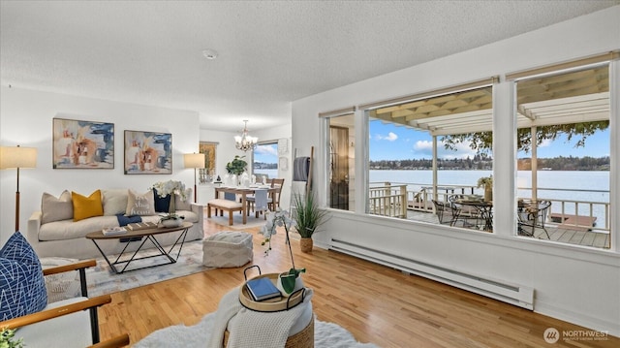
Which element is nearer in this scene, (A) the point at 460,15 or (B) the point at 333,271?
(A) the point at 460,15

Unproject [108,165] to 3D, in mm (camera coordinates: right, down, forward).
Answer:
(-3488, -151, 5090)

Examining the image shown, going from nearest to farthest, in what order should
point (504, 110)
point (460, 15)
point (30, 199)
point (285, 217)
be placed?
point (285, 217), point (460, 15), point (504, 110), point (30, 199)

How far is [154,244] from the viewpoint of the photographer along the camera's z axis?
4461 millimetres

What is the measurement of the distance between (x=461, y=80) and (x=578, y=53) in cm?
92

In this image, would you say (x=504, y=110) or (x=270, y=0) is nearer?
(x=270, y=0)

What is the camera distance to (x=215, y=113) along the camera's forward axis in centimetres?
641

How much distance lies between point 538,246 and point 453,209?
0.85 m

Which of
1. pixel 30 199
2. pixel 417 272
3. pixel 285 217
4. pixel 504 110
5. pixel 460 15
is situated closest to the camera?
pixel 285 217

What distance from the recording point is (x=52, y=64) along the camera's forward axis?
341 cm

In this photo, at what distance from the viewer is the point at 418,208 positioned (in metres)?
3.61

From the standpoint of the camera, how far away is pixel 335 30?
262 cm

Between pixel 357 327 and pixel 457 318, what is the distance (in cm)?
86

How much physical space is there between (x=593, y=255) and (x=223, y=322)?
9.23 feet

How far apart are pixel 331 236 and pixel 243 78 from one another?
2.62 m

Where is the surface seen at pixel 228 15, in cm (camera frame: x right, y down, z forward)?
(-66, -127, 235)

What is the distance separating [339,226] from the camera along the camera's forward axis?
14.5 feet

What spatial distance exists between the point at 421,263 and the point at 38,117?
586 centimetres

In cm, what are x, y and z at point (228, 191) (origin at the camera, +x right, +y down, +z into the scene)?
(-195, 41, 698)

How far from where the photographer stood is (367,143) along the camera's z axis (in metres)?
4.22

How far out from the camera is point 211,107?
225 inches

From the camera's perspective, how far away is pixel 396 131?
12.9 ft
